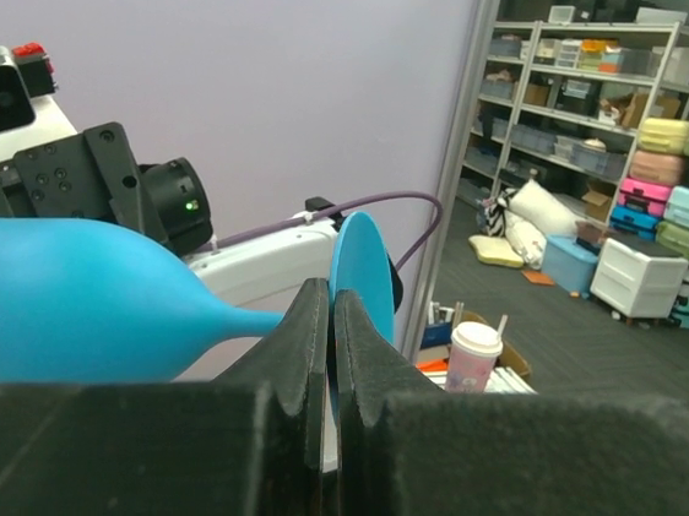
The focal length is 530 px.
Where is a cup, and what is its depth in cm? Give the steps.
Location: (476, 337)
Opposite edges: (450, 354), (495, 360)
Apparent size = sqrt((495 - 450)**2 + (360 - 354)**2) = 45 px
Physical size ~ 7.6 cm
Depth = focal length * physical size / apparent size = 530 * 7.6 / 45 = 89.5 cm
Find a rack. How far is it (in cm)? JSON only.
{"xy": [674, 37], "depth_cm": 365.3}
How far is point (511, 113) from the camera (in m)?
4.818
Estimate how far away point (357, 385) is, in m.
0.076
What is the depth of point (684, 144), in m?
3.547
